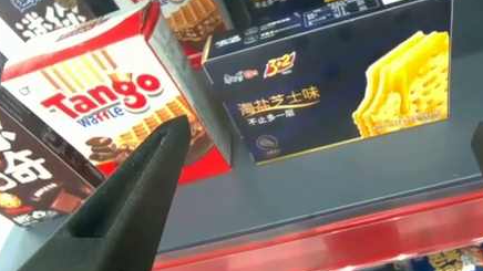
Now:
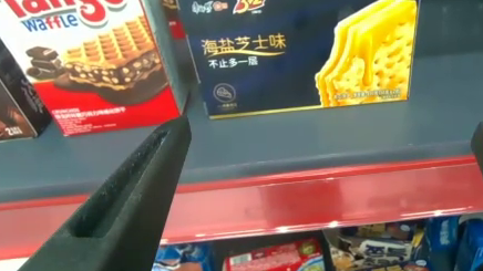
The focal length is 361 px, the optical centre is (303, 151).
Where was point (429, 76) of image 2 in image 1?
[468, 84]
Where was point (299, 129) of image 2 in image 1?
[344, 169]
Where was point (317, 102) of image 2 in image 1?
[357, 135]
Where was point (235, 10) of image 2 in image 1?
[265, 74]
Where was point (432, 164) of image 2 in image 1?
[481, 195]
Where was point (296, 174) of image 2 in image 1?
[348, 220]
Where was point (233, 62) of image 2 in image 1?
[270, 117]
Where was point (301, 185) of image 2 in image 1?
[355, 230]
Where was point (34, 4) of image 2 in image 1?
[84, 106]
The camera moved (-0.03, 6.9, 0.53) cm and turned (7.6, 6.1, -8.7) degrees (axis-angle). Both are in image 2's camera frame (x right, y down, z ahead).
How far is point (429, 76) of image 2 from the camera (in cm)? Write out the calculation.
In image 1: (468, 84)
Lens distortion: small
Corrected for the turn = (468, 84) rotated by (-7.6, -6.1, 8.7) degrees = (426, 156)
Parallax in y = 156 − 76 = 80 px
Pixels from centre = 156 − 151 = 5 px
Depth = (focal length × move down − pixels from centre × move ahead) / parallax = (361 × 6.9 − 5 × 0.53) / 80 = (2490.9 − 2.65) / 80 = 2488.25 / 80 = 31.1 cm
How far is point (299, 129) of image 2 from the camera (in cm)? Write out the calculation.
In image 1: (344, 169)
Lens distortion: small
Corrected for the turn = (344, 169) rotated by (-7.6, -6.1, 8.7) degrees = (299, 220)
Parallax in y = 220 − 129 = 91 px
Pixels from centre = 220 − 151 = 69 px
Depth = (focal length × move down − pixels from centre × move ahead) / parallax = (361 × 6.9 − 69 × 0.53) / 91 = (2490.9 − 36.57) / 91 = 2454.33 / 91 = 27.0 cm
